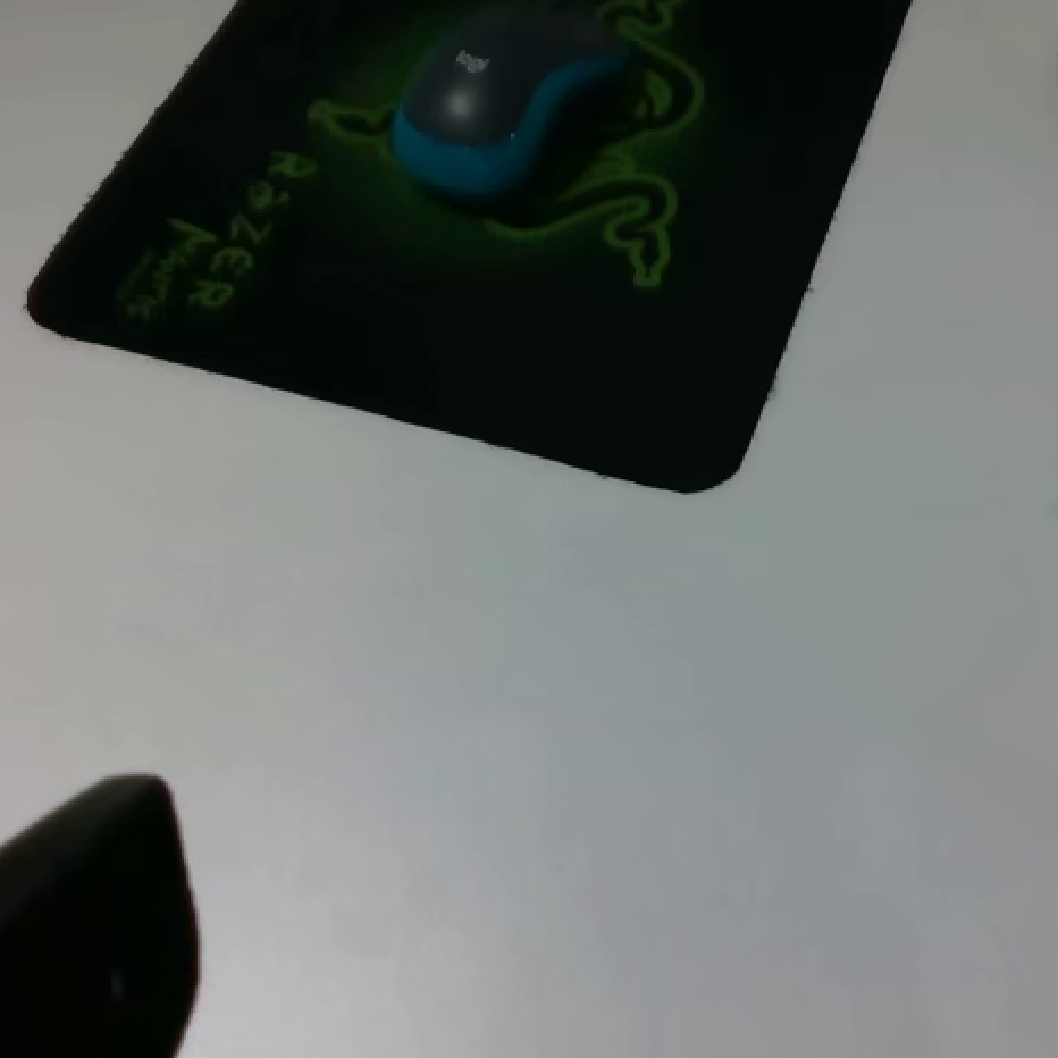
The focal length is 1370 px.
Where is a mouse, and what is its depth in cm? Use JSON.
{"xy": [489, 98], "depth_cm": 44.9}
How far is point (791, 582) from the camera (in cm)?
39.1
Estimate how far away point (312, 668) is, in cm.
38.5
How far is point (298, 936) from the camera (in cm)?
11.0
